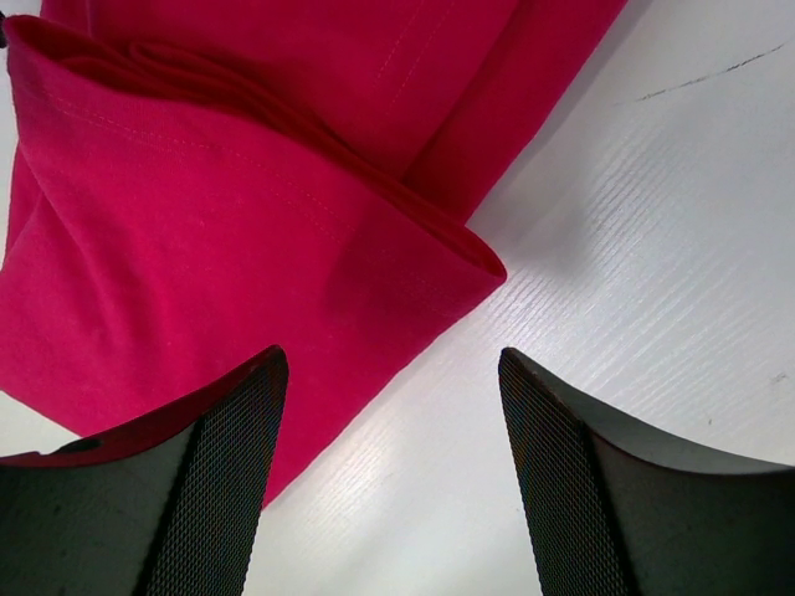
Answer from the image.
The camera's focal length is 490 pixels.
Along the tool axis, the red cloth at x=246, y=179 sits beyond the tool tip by 4.1 cm.
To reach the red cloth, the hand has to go left.
